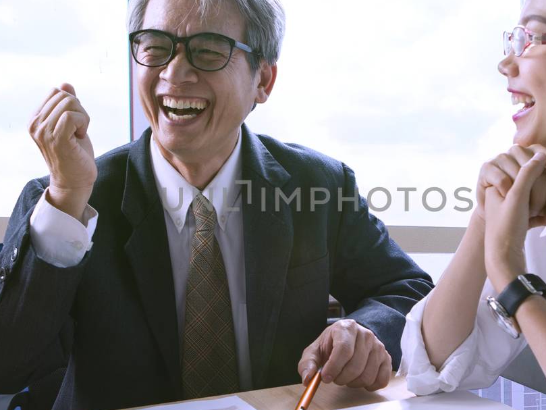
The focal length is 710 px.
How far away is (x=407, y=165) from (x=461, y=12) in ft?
2.19

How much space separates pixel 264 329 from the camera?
148 cm

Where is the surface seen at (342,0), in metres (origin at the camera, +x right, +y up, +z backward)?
(0.27, 0.78, -2.69)

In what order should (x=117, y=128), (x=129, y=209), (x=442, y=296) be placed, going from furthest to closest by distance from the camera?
(x=117, y=128) > (x=129, y=209) > (x=442, y=296)

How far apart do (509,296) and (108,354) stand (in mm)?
797

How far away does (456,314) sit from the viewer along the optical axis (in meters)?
1.20

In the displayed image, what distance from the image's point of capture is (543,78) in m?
1.20

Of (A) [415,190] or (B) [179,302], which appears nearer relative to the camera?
(B) [179,302]

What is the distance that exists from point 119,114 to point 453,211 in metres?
1.34

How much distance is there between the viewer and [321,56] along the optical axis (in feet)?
8.75

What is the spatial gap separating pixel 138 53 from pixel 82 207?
443 mm

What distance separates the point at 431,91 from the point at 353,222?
1.28 metres

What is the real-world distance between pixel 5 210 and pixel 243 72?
1.18 metres

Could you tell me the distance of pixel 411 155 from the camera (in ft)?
9.13

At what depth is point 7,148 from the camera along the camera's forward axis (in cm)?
244

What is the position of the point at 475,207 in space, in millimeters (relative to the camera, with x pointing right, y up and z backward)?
(363, -5, -1257)

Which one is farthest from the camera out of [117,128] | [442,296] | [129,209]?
[117,128]

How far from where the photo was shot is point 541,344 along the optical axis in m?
0.94

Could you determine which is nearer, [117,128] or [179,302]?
[179,302]

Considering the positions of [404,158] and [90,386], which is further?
[404,158]

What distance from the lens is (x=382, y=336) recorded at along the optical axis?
1413mm

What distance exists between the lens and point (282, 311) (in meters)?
1.54

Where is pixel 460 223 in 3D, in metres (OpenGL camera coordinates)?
(0.75, -0.08, -2.81)
